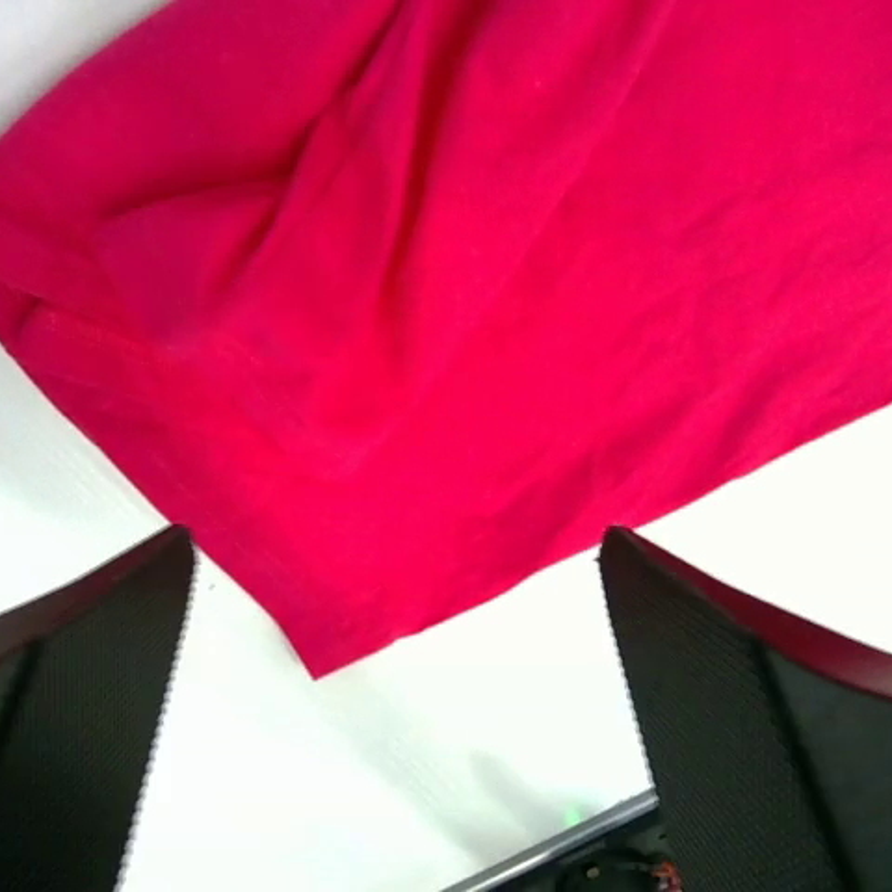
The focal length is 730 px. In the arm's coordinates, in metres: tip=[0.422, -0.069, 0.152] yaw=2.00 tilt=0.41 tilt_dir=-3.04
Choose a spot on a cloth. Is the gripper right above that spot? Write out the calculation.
Cloth: at (419, 292)
Where the gripper would land: (349, 344)
Error right in the picture ≈ 0.024 m
Error up in the picture ≈ 0.017 m
Picture right, in the arm's axes = (cos(yaw), sin(yaw)) = (cos(2.00), sin(2.00)) = (-0.416, 0.909)
Picture up, in the arm's axes = (-sin(yaw), cos(yaw)) = (-0.909, -0.416)
Move = error right · picture right + error up · picture up = 0.024 · (-0.416, 0.909) + 0.017 · (-0.909, -0.416) = (-0.025, 0.015) m
New position = tip + move = (0.422, -0.069) + (-0.025, 0.015) = (0.397, -0.054) m
Distance to move = √((-0.025)² + 0.015²) = 0.029 m
Lined up (within 0.02 m)? 0.029 ≥ 0.02, so no
